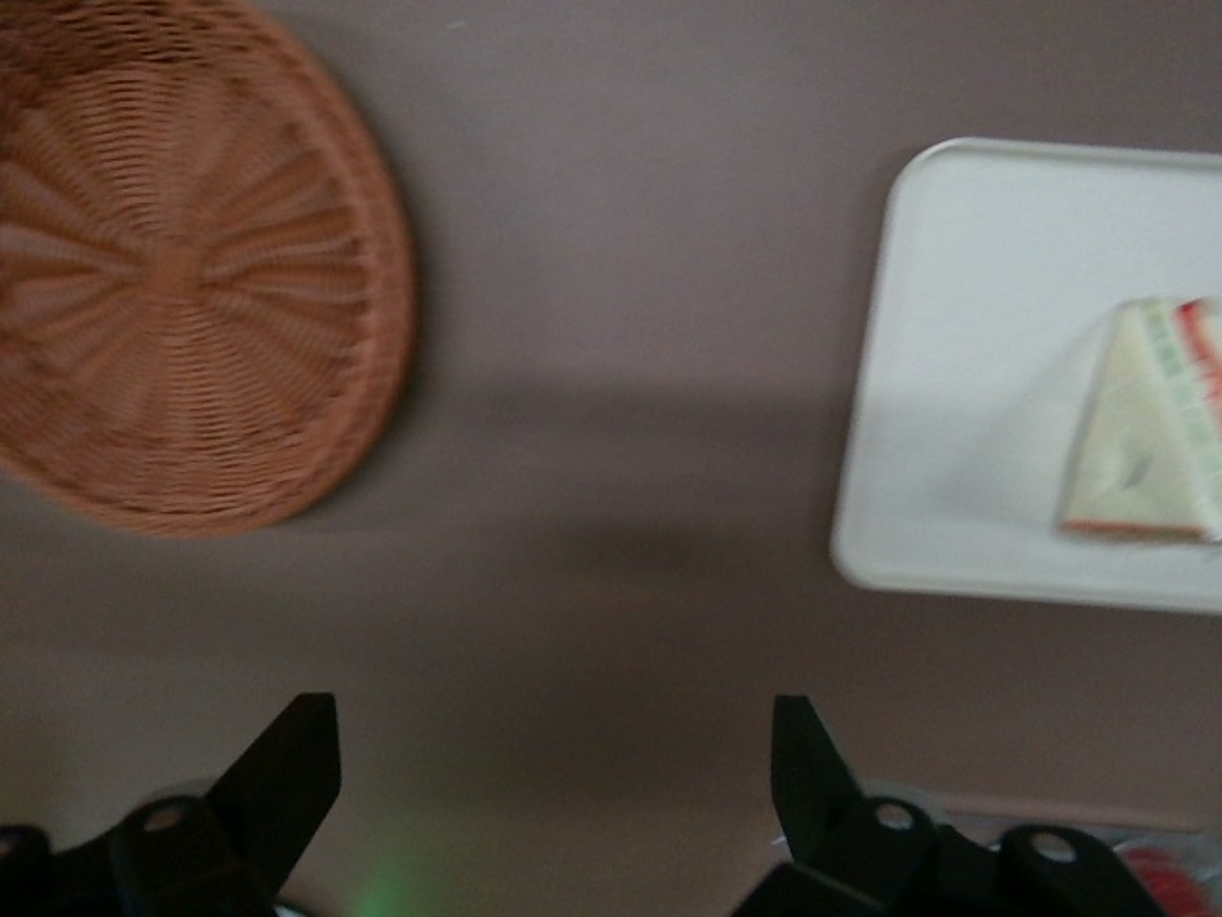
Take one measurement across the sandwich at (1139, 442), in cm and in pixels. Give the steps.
Real size ≈ 14.5 cm
Opposite edges: (1139, 300), (1139, 539)
Size in the image = 539 - 300 = 239 px
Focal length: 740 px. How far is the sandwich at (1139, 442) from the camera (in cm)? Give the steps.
Distance from the camera = focal length * real size / size in the image = 740 * 14.5 / 239 = 44.9 cm
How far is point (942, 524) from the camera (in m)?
0.468
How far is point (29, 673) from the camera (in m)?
0.521
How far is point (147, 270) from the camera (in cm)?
42.4
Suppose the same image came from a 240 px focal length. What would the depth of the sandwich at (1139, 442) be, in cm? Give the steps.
Distance from the camera = focal length * real size / size in the image = 240 * 14.5 / 239 = 14.6 cm
